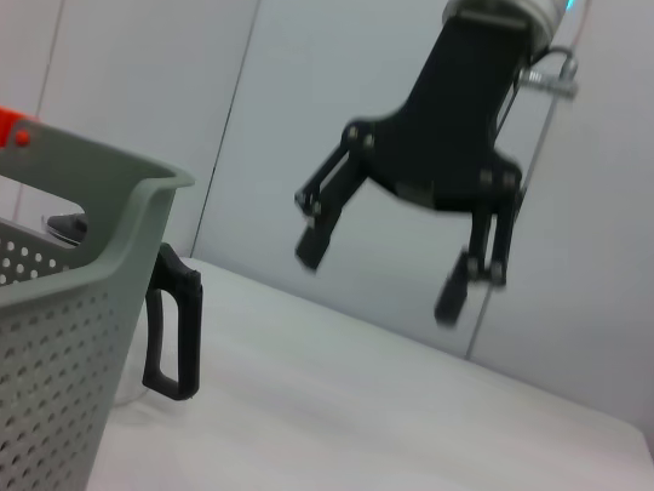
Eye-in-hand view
The real-world length of the black looped handle at [173, 278] comes to approximately 102 millimetres.
Between the grey-green storage bin and the black looped handle at [173, 278], the object deeper in the scene is the black looped handle.
